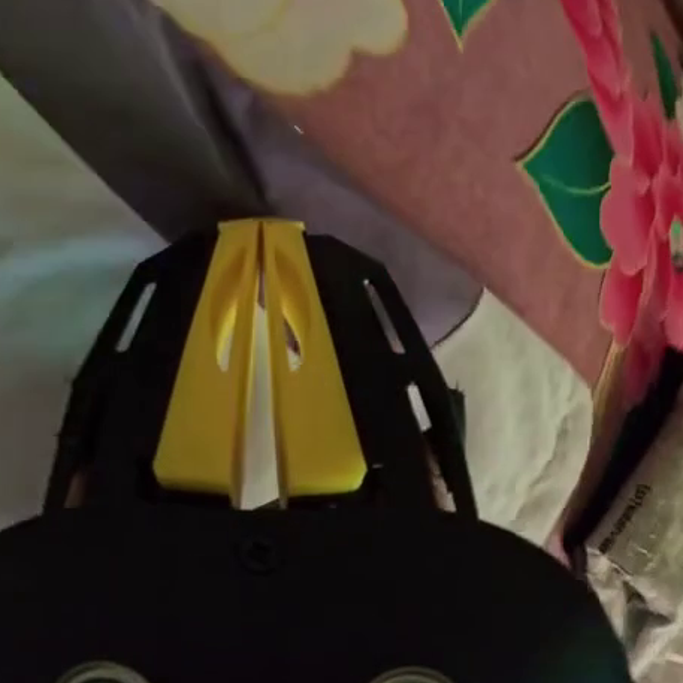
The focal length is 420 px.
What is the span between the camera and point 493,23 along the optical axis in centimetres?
29.8

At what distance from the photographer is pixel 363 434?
7.4cm

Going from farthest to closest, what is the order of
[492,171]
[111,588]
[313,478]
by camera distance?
[492,171] → [313,478] → [111,588]

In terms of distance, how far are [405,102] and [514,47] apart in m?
0.181

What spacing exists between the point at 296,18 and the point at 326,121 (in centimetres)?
7.1

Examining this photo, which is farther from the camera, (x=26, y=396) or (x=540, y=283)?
(x=540, y=283)

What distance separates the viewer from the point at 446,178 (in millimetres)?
265

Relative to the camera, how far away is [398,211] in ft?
0.799

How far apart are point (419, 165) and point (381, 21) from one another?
0.107 metres

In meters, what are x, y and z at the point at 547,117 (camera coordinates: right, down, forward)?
(0.205, -0.194, 0.336)

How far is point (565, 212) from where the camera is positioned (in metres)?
0.349

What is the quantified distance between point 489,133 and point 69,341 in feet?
1.027

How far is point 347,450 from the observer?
72 millimetres

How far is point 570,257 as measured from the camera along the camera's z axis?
0.353m

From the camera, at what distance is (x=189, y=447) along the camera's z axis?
0.066 meters

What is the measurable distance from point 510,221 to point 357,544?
300 millimetres

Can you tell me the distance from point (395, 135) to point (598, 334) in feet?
0.976

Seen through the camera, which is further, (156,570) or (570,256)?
(570,256)

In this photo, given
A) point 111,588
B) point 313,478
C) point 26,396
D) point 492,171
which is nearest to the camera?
point 111,588

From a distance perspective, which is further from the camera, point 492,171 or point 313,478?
point 492,171

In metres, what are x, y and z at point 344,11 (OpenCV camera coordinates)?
(0.011, -0.210, 0.215)

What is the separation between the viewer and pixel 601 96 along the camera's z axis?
0.412 m

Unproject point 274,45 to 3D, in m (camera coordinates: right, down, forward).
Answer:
(-0.033, -0.164, 0.192)
